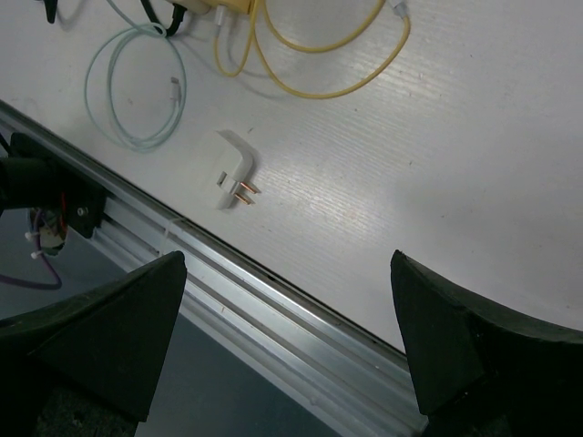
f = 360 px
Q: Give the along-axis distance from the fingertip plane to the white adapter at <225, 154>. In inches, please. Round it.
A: approx. 7 inches
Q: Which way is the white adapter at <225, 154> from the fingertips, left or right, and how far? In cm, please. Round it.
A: left 6 centimeters
